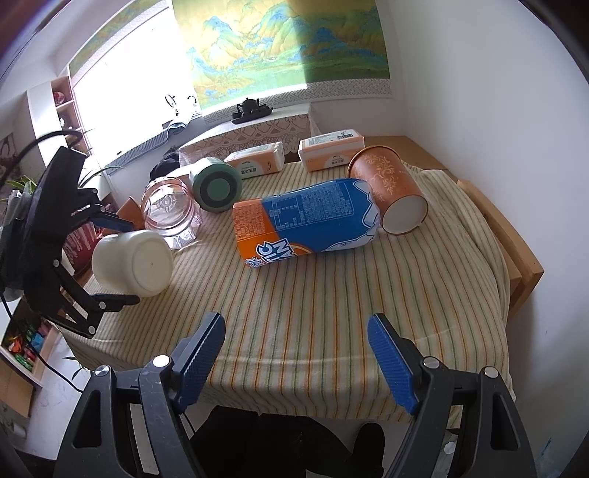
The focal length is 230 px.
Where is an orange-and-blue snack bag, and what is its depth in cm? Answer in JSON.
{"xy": [306, 223], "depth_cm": 18.5}
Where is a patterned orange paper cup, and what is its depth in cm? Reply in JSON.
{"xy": [390, 193], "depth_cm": 19.1}
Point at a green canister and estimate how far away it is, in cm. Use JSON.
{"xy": [215, 189], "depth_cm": 30.9}
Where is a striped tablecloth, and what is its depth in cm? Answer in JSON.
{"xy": [331, 294], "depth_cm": 18.7}
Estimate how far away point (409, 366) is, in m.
0.067
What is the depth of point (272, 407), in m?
0.155
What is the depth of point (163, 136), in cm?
157.8
